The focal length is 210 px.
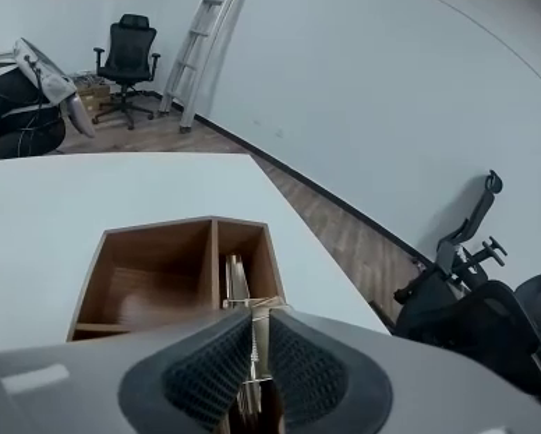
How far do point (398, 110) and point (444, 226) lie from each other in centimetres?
281.0

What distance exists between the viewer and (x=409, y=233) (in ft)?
15.197

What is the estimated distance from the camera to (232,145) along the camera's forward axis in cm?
503.6

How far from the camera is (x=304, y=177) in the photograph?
197.10 inches

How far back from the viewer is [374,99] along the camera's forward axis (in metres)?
3.737

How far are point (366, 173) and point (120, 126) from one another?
566.8 cm

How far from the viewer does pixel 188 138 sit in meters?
4.515

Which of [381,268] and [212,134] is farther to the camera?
[212,134]

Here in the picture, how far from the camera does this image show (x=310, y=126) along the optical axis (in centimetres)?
453.5

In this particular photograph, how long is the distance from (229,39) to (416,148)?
5.010 meters

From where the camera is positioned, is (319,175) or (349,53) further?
(319,175)

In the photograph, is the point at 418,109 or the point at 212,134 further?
the point at 212,134

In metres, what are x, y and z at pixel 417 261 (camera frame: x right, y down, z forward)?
(3.422, 1.050, 4.363)

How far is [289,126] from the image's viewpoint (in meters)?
4.728

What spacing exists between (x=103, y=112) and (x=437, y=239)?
8.722 m

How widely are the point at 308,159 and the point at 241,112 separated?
2.110 metres

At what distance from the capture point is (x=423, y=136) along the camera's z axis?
11.919ft

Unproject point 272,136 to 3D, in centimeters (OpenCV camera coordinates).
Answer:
(6.2, -199.8, 500.2)

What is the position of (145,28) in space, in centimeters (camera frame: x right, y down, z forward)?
(-312.0, -479.0, 372.5)

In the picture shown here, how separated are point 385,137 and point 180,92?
5352mm

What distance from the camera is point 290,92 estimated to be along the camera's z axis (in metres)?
4.354
